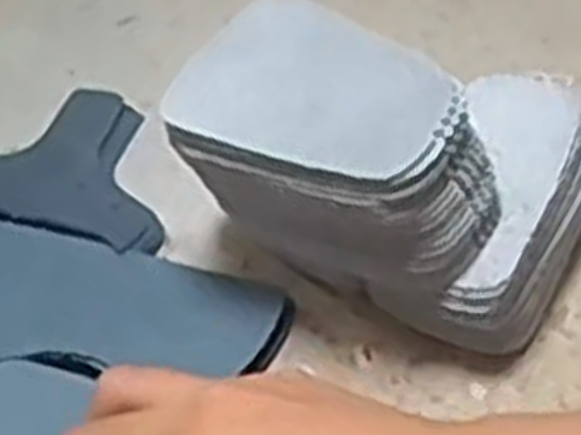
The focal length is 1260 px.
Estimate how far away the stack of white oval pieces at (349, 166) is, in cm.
45.1
